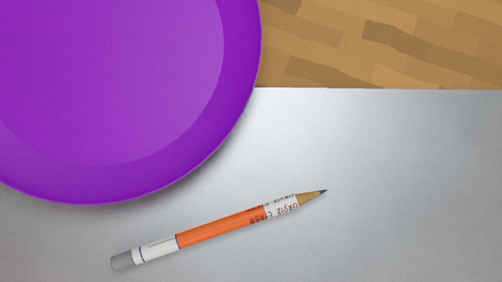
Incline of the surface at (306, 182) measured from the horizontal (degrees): 0 degrees
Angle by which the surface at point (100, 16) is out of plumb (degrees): 90 degrees
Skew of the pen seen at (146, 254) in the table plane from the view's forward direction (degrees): 69 degrees
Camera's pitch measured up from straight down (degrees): 8 degrees
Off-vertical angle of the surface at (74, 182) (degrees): 60 degrees
